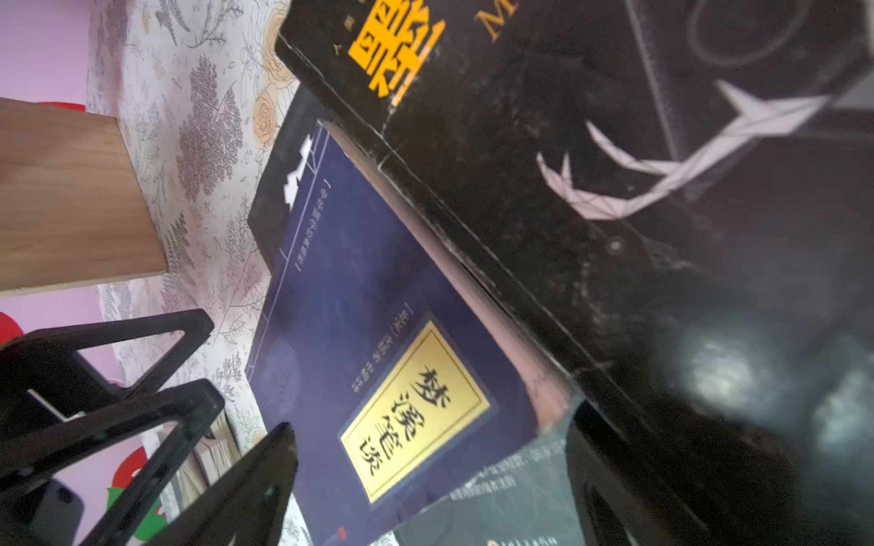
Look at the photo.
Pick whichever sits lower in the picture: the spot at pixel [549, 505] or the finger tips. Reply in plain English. The spot at pixel [549, 505] is lower in the picture.
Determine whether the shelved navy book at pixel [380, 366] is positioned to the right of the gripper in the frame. nope
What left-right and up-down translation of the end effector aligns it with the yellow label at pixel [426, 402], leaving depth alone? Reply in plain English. 0.3 centimeters to the left and 0.2 centimeters up, then it's aligned.
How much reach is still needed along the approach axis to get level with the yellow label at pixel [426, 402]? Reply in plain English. 1.2 centimeters.
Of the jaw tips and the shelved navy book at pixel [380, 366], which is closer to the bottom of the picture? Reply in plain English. The jaw tips are nearer the bottom of the picture than the shelved navy book at pixel [380, 366].
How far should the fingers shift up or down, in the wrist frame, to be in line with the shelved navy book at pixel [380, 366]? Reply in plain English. Moving 0.3 centimeters up aligns it.
